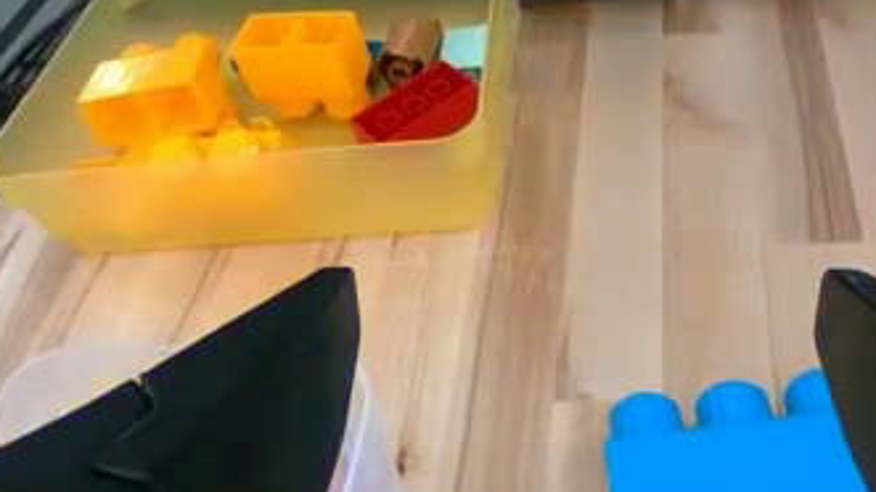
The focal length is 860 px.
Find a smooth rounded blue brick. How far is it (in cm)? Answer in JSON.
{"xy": [647, 416], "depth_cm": 30.6}
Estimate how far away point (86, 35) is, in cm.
49.8
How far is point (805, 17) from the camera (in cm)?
49.7
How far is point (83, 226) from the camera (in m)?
0.438
